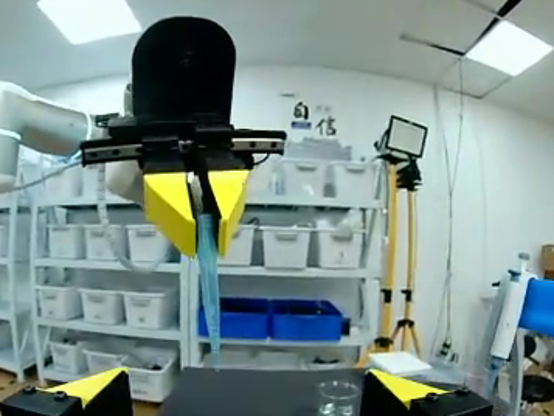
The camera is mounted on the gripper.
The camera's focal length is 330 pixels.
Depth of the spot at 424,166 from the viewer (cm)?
Depth: 258.2 cm.
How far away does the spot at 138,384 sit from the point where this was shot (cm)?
161.3 cm, roughly.
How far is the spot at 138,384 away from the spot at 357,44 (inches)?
Looks like 111.5 in.
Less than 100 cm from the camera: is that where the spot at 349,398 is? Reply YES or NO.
YES
